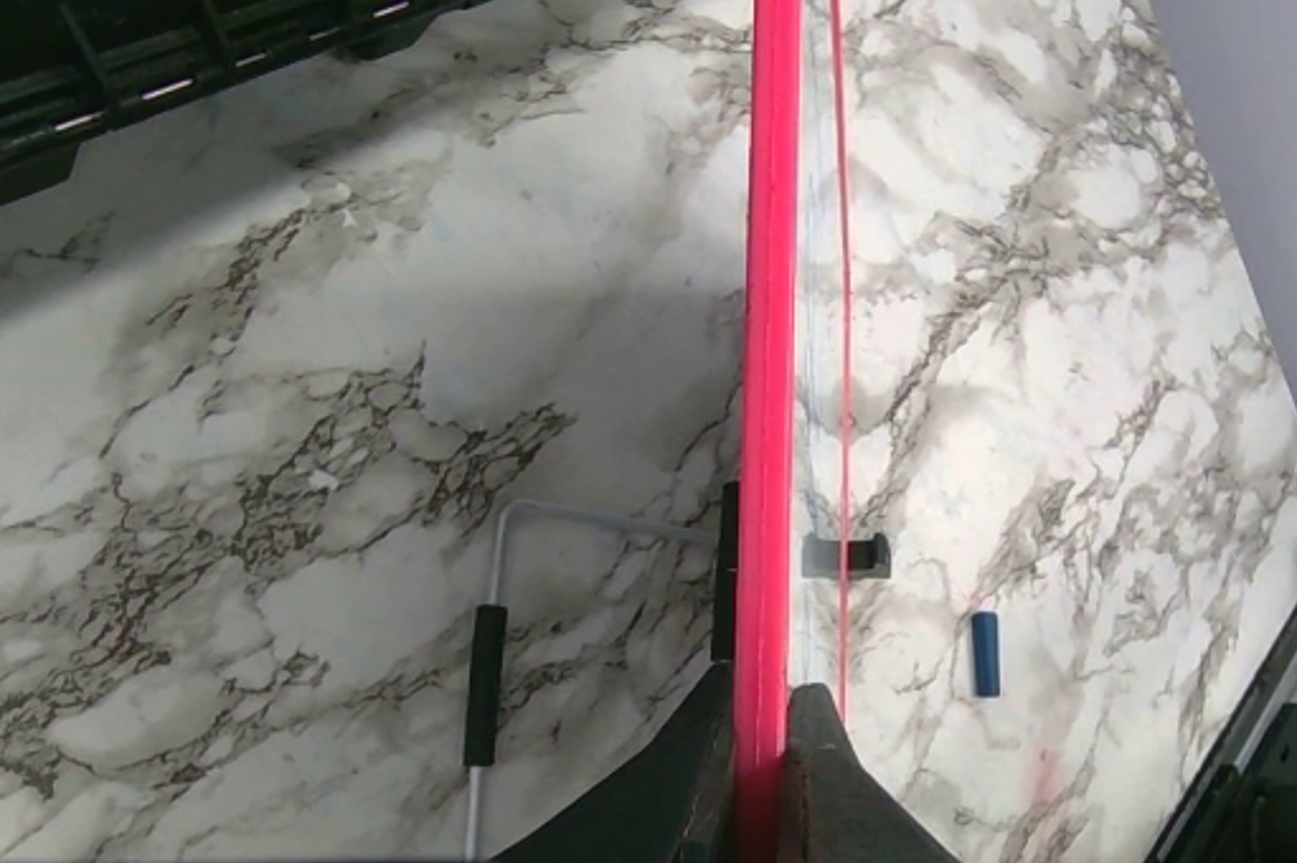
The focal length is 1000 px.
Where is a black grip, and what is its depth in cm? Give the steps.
Pixel: (480, 727)
Edges: (478, 766), (490, 604)
Span in pixels = sqrt((490 - 478)**2 + (766 - 604)**2) = 162 px
Real span ~ 5.4 cm
Depth = focal length * real span / span in pixels = 1000 * 5.4 / 162 = 33.3 cm
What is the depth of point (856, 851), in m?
0.083
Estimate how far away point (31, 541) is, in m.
0.259
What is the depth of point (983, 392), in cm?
51.9
